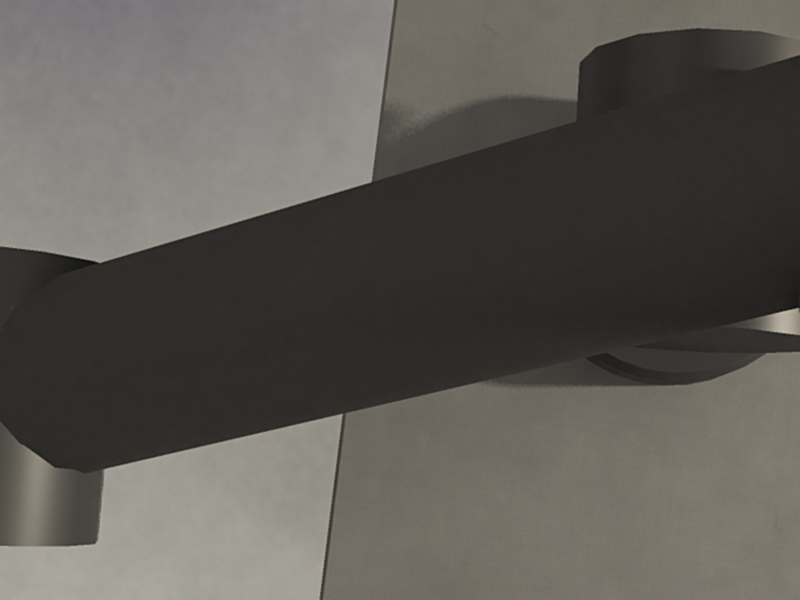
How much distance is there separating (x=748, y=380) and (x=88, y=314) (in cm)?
32.0

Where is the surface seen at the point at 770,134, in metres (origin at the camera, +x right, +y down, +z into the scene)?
(0.111, -0.049, 0.406)

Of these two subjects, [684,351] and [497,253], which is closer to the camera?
[497,253]

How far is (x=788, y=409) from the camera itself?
2.114ft

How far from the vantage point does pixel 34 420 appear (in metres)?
0.505

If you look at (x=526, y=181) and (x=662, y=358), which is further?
(x=662, y=358)

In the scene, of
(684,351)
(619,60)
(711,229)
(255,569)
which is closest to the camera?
(711,229)

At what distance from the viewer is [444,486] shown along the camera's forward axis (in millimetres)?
651

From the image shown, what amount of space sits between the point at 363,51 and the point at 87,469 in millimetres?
1079

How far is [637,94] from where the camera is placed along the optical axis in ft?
1.693

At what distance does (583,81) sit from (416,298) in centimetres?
15.4

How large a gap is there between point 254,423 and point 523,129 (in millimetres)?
246

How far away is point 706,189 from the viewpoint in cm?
41.2

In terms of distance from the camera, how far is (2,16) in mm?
1583

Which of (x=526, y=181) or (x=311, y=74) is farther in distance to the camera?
(x=311, y=74)

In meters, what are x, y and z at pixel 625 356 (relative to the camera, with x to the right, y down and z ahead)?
(0.102, 0.026, 0.618)

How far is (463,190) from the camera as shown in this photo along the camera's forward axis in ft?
1.465

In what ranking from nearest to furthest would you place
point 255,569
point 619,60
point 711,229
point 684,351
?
point 711,229 < point 619,60 < point 684,351 < point 255,569

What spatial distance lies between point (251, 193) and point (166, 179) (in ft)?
0.326

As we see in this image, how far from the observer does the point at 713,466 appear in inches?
25.34

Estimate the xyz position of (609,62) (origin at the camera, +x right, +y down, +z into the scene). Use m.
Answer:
(0.082, -0.093, 0.531)

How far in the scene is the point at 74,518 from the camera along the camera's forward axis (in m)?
0.530

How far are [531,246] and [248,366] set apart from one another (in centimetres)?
11.0
